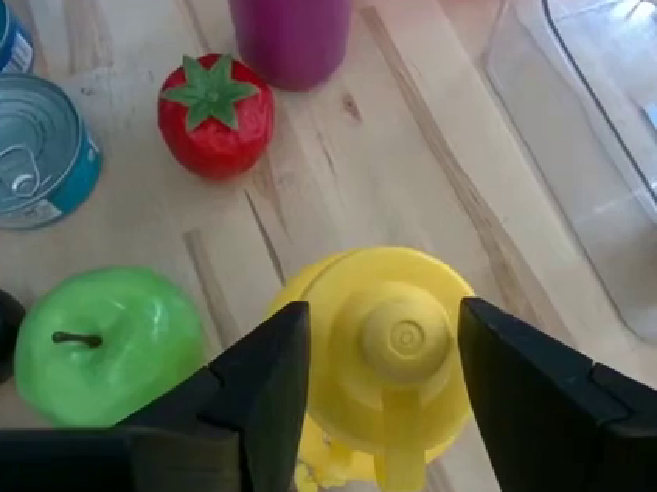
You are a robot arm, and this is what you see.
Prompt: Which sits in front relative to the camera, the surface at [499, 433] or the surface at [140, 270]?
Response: The surface at [499, 433].

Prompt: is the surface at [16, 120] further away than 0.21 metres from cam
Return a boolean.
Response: True

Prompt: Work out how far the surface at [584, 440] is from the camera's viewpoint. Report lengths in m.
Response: 0.062 metres.

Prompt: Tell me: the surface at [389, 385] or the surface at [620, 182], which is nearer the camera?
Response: The surface at [389, 385].

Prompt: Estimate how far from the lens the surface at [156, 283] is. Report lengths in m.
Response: 0.242 metres.

